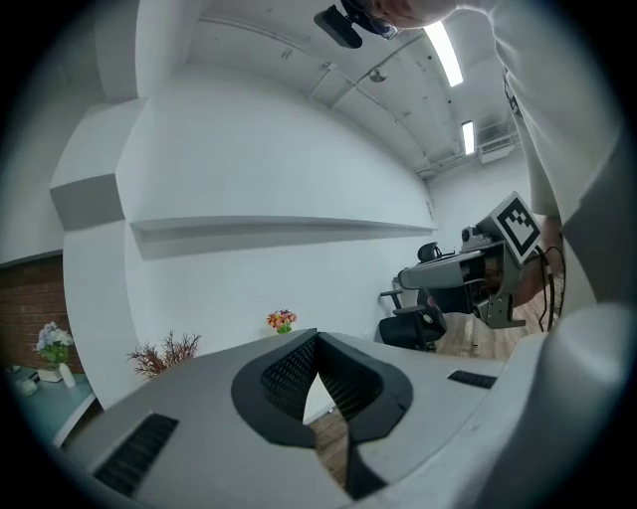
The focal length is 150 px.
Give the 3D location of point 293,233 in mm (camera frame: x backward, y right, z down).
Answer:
(-981, -178, -142)

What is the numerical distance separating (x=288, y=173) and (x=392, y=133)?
247.8 centimetres

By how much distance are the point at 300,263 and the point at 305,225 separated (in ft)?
0.923

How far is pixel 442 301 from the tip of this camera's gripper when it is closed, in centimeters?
17.2

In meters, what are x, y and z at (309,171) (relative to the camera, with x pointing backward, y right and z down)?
(-0.975, -0.077, -0.584)

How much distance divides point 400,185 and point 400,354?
272.2 centimetres

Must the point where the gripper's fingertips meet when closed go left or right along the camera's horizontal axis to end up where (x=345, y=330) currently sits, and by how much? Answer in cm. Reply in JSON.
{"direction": "right", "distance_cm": 19.7}

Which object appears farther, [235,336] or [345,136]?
[345,136]

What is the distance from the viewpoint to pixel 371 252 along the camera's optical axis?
58.51 inches

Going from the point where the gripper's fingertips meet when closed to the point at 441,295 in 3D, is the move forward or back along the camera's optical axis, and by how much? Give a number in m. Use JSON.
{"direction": "forward", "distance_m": 0.058}

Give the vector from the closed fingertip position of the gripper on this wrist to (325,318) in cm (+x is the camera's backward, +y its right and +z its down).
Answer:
(-91.0, 3.4, 40.4)

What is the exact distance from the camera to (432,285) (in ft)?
0.490

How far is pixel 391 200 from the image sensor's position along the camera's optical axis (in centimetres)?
175.3

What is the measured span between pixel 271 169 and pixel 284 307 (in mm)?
830

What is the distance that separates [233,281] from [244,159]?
0.673 m

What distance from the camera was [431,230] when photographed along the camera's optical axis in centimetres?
312.3

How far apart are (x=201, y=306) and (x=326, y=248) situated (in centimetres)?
87.9

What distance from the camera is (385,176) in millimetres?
1827

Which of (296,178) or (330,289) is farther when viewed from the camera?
(330,289)

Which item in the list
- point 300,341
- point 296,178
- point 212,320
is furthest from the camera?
point 296,178

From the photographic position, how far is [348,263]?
1.248m

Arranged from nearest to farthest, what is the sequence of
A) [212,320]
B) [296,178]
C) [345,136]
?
[212,320]
[296,178]
[345,136]

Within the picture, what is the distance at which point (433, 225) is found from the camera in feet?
10.578

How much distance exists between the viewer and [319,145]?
1.111m

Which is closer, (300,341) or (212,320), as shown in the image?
(300,341)

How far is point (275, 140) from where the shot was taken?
84.8 cm

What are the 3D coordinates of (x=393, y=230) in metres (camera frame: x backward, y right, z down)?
(-1.892, 0.990, -0.329)
